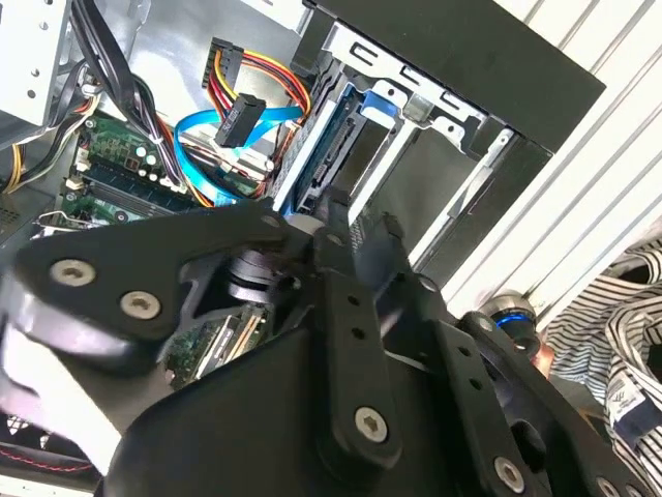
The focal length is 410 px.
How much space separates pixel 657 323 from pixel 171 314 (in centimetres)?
83.2

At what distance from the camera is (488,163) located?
20.3 centimetres

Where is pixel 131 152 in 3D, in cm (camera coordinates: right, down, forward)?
(-16.4, -7.8, 33.9)

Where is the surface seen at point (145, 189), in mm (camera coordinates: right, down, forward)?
(-154, -47, 343)

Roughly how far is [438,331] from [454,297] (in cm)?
39.3

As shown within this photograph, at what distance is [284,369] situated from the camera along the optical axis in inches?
2.95

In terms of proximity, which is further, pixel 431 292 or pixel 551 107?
pixel 551 107

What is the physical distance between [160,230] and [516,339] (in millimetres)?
441

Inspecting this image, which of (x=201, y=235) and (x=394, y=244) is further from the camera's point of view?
(x=394, y=244)

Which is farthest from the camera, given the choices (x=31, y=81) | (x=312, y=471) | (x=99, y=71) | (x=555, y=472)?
(x=99, y=71)

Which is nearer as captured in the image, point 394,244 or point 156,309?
point 156,309

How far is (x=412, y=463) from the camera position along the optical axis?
68 mm

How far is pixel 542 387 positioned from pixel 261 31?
0.312 metres

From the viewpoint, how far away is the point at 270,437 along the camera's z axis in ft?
0.203

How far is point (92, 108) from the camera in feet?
1.008

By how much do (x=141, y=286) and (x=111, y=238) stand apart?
14mm

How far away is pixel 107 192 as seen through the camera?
0.343m

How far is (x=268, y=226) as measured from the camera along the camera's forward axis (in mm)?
110

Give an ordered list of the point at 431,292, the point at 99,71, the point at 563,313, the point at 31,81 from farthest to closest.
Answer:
1. the point at 563,313
2. the point at 99,71
3. the point at 31,81
4. the point at 431,292

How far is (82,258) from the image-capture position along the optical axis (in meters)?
0.071

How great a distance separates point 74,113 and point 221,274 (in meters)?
0.288

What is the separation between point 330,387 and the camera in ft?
0.218

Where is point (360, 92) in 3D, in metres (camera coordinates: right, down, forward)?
(0.015, -0.072, 0.193)
